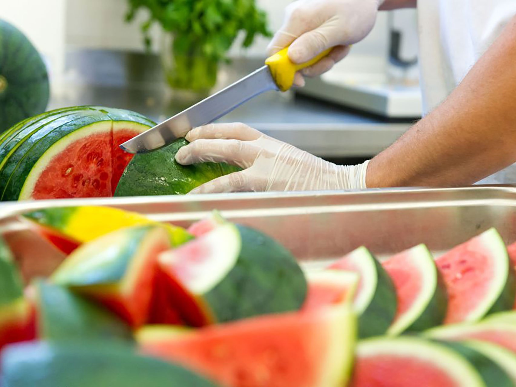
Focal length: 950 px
Q1. From the camera, how far is the white latex glove at 263,162, in centimeters? Number only.
A1. 109.6

Q2. From the camera, how far is the surface at 209,158, in centimeters? Number only.
A2. 107.1

Q3. From the camera, how far is the knife, in centimeters? Number only.
A3. 115.6

Q4. From the camera, how far is the surface at 30,58, in centimeters? Number only.
A4. 153.8

Q5. From the camera, how far is the surface at 44,176, in centimeters? Number only.
A5. 106.6

